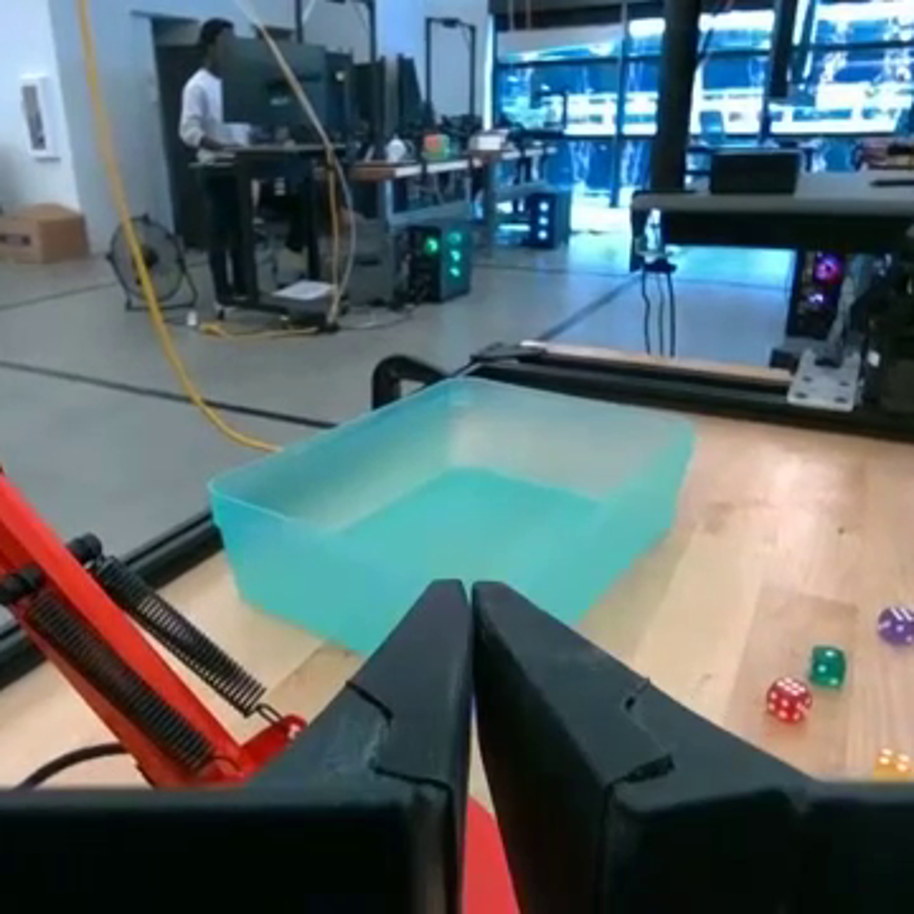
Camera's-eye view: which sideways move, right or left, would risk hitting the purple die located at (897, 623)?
right
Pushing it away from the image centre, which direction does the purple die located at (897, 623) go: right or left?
right
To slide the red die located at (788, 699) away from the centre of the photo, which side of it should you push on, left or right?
left
